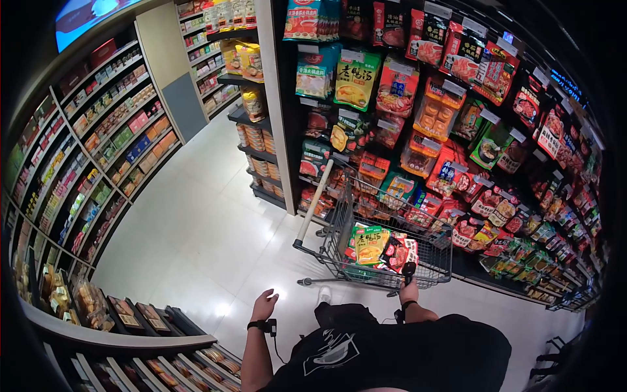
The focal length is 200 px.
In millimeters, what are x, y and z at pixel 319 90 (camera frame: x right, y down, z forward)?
(52, -487, 856)

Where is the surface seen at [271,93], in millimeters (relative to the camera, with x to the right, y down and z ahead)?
(-180, -490, 882)

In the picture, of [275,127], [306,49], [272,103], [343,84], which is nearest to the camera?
[306,49]

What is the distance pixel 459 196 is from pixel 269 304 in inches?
48.27

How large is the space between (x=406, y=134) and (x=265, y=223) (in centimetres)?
135.8

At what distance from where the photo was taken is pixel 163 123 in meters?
1.904

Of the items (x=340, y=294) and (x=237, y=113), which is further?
(x=340, y=294)

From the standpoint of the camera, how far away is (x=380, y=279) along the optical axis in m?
1.083

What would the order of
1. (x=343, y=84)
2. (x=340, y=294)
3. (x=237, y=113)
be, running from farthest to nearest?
(x=340, y=294) > (x=237, y=113) > (x=343, y=84)

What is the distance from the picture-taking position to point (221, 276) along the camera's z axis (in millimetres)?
1520

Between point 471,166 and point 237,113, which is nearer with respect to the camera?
point 471,166

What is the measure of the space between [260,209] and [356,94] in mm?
1360

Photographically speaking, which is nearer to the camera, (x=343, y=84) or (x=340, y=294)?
(x=343, y=84)

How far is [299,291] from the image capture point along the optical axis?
1.405m

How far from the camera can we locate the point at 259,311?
58.3cm

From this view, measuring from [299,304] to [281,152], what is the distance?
107.7 centimetres

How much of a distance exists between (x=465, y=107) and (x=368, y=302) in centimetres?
154.2

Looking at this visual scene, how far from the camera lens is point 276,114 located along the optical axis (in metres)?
0.977

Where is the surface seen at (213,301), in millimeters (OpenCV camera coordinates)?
(-779, 877, 1339)

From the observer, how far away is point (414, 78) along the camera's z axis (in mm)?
666

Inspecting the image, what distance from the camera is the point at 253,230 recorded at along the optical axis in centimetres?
177.0

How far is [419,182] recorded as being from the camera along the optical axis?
1.090 meters

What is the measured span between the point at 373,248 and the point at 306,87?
3.178 ft
